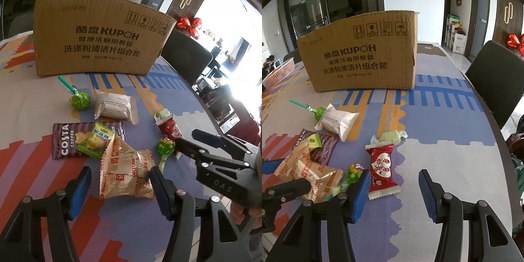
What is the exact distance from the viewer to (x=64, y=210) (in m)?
0.056

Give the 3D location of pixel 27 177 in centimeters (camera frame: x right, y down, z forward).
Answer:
(-11.5, 5.1, 9.6)

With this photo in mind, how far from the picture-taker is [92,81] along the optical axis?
0.204 meters

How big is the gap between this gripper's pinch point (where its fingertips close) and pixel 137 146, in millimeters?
49

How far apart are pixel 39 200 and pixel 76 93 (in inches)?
4.80

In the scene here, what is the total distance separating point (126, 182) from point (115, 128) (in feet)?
0.251

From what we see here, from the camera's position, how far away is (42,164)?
111mm

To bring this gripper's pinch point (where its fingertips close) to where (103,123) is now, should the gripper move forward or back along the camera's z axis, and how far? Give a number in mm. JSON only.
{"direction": "forward", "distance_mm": 27}

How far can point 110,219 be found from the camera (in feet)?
0.355

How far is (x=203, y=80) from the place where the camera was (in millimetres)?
1701

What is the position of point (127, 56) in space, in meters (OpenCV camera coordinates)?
(-0.004, -0.140, 0.203)

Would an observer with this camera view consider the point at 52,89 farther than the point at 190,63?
No

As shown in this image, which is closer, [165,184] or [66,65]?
[165,184]

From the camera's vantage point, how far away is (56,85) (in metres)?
0.173

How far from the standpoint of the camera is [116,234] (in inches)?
3.91

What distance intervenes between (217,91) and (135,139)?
0.546 m

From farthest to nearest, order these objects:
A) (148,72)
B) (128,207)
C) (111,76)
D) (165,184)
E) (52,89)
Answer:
1. (148,72)
2. (111,76)
3. (52,89)
4. (128,207)
5. (165,184)

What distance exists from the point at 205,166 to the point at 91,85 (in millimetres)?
203

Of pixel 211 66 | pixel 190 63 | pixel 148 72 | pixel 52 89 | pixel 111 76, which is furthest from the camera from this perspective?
pixel 211 66

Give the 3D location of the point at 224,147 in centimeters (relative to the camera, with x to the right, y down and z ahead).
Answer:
(14.6, 2.3, 15.0)

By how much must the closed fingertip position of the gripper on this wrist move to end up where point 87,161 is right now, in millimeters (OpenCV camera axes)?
(-38, -6, 5)

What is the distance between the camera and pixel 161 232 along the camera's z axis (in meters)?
0.113

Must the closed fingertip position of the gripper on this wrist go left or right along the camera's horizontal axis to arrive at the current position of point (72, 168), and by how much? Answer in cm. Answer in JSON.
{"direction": "left", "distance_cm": 5.3}

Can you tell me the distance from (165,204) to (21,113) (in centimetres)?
20.7

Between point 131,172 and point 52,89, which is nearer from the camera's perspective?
point 131,172

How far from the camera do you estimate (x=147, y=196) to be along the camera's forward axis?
0.114m
